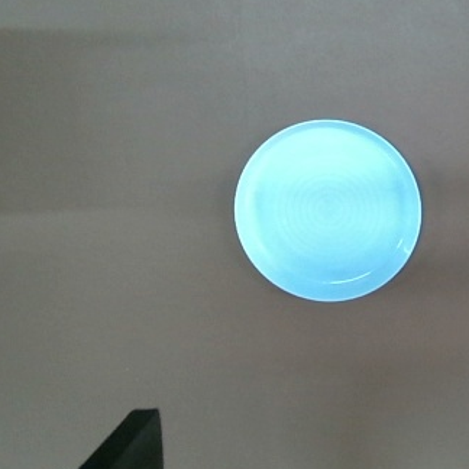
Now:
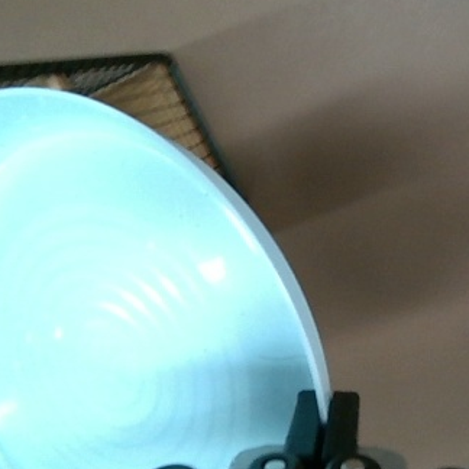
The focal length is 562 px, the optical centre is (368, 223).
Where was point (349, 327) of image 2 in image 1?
[33, 321]
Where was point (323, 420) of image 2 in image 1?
on the gripper
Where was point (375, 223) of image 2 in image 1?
[77, 236]
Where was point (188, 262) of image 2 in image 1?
out of view
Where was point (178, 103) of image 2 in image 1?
out of view
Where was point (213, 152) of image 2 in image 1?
out of view
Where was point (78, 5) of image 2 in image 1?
out of view
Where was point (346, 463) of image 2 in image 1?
on the gripper
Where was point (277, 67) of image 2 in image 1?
[22, 76]
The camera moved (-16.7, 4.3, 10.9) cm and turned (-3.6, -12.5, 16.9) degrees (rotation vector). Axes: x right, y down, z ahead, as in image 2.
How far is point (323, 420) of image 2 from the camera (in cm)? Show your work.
Same point in image 1: it moves with the camera, so can't triangulate
Depth ≈ 14.2 cm
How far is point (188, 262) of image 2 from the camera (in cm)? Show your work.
Same point in image 1: out of view, so can't triangulate
Depth ≈ 17.3 cm
